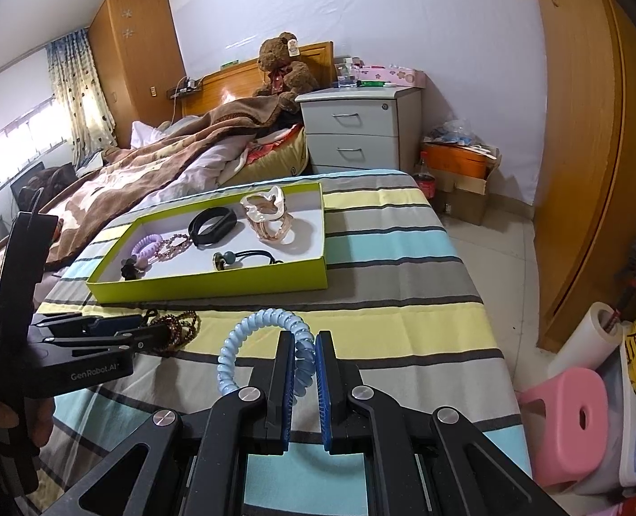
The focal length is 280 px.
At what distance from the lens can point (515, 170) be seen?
1.034 m

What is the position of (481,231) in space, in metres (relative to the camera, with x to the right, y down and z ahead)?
(0.721, -0.124, 1.058)

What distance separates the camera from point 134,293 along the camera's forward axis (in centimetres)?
23.7

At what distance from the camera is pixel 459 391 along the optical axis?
5.62 inches

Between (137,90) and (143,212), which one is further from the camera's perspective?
(137,90)

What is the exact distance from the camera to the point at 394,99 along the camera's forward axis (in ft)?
2.604

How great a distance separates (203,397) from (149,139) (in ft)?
6.596

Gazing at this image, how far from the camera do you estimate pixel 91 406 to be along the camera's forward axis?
149 millimetres

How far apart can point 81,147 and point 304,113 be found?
235.7 cm

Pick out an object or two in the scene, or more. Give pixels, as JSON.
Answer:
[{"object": "pale blue spiral hair tie", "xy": [254, 327]}]

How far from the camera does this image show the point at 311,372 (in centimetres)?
11.6

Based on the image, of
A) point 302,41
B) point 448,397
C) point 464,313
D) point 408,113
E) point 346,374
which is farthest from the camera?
point 302,41

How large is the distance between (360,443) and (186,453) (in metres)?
0.049

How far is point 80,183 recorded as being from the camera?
132.2cm

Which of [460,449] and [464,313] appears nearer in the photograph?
[460,449]

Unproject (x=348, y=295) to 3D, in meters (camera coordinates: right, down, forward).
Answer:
(0.025, 0.031, 0.222)

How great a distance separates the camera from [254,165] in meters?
0.938

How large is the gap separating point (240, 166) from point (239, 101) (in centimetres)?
44.6
